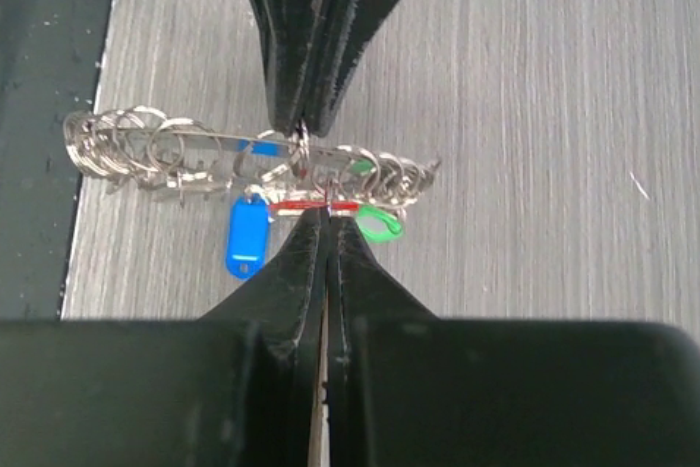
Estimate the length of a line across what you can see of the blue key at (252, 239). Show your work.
Physical size: about 2.2 cm
Edges: (229, 236), (267, 241)
Apparent size = sqrt((267 - 229)^2 + (241 - 236)^2) = 38 px
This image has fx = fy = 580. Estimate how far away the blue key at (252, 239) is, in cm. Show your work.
Distance from the camera = focal length * physical size / apparent size = 580 * 2.2 / 38 = 33.6 cm
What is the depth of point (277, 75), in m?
0.138
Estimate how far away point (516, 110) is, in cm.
39.6
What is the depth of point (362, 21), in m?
0.124
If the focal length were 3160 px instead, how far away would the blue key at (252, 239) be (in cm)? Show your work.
Distance from the camera = focal length * physical size / apparent size = 3160 * 2.2 / 38 = 182.9 cm
